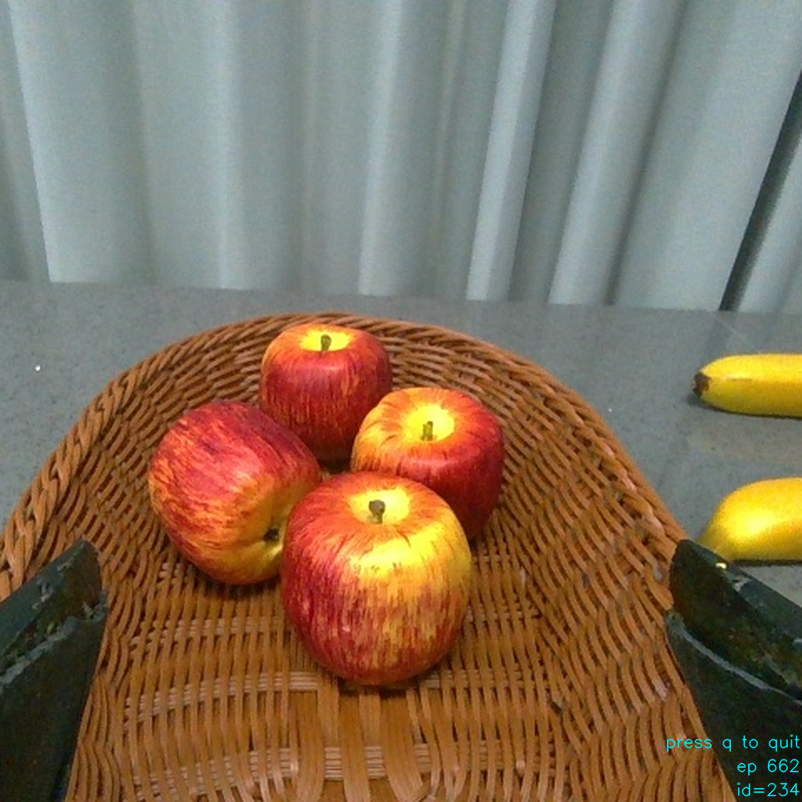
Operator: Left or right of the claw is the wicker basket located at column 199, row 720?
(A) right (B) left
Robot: B
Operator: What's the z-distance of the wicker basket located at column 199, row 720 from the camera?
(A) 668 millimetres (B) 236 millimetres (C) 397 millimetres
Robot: B
